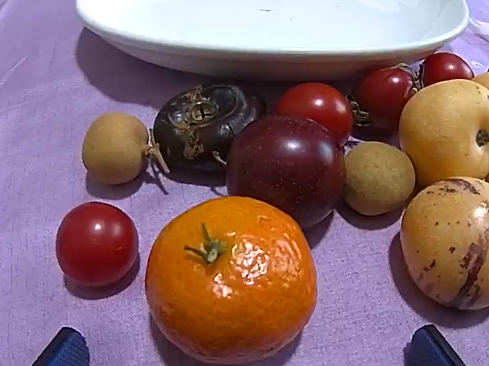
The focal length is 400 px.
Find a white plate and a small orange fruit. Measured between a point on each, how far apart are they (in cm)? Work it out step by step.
White plate: at (228, 3), depth ≈ 24.4 cm
Small orange fruit: at (231, 269), depth ≈ 8.8 cm
Gap in the image plane ≈ 16.0 cm
Depth gap = 24.4 − 8.8 = 15.6 cm
Distance = √(gap in the image plane² + depth gap²) = √(16.0² + 15.6²) = 22.3 cm
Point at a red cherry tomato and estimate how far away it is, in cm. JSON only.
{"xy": [95, 240], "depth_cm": 11.2}
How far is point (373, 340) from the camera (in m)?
0.117
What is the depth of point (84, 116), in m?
0.183
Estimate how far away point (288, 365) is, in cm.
11.2
